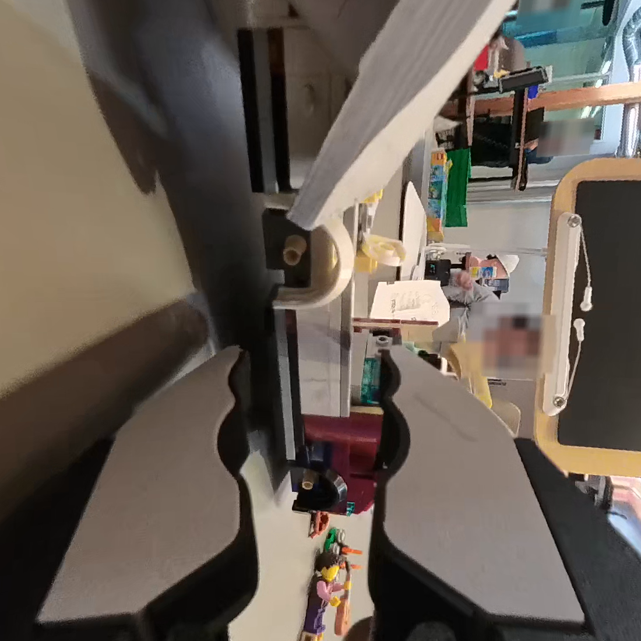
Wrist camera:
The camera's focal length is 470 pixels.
From this vantage point, how far off is pixel (144, 298) in millimetres? Number only. -> 121
Pixel (40, 281) or pixel (404, 358): which one is farther away from the camera? -> pixel (404, 358)
Is pixel (180, 547) nearer the camera than pixel (253, 502) is? -> Yes.
Looking at this photo, what's the depth of pixel (234, 578) in millimetres? Number only. -> 67
What is the distance between the camera and pixel (90, 486) in millimetres? Number only. -> 79
